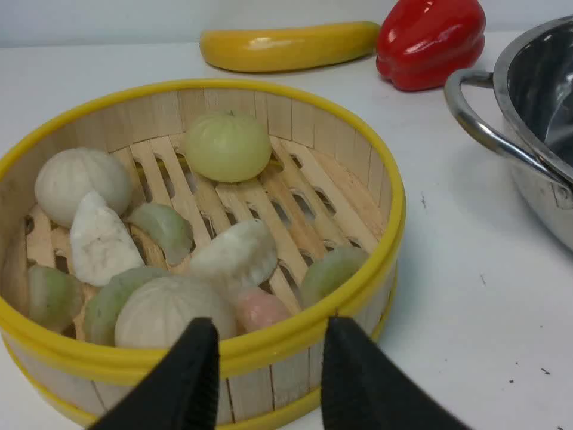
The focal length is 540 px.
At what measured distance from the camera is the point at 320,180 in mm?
336

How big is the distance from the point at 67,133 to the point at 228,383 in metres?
0.197

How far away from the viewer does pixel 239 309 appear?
24.4 cm

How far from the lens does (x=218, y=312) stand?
0.222 metres

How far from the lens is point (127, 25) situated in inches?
20.88

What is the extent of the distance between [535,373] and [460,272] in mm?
66

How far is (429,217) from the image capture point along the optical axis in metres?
0.338

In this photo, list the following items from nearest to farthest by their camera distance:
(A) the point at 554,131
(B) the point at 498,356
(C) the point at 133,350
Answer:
(C) the point at 133,350
(B) the point at 498,356
(A) the point at 554,131

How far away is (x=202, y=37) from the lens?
0.496 meters

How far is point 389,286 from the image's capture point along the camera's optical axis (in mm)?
258

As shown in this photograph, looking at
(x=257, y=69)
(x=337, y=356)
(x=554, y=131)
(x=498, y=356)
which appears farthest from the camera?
(x=257, y=69)

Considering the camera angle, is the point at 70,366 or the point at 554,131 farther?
the point at 554,131

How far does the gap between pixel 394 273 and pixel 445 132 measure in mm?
179

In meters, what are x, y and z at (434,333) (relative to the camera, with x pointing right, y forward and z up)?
(0.073, 0.270, -0.059)

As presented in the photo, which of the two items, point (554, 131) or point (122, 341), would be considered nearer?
point (122, 341)

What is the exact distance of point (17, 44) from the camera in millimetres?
533

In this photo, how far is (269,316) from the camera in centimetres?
23.7

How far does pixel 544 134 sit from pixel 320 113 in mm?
155

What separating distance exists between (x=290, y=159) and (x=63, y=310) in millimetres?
173

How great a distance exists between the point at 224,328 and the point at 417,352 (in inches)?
3.90

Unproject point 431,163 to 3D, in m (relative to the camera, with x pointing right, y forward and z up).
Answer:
(0.101, 0.382, 0.035)

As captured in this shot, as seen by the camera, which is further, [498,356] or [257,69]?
[257,69]

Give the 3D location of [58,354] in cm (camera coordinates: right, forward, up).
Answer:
(-8.4, 19.6, -5.2)
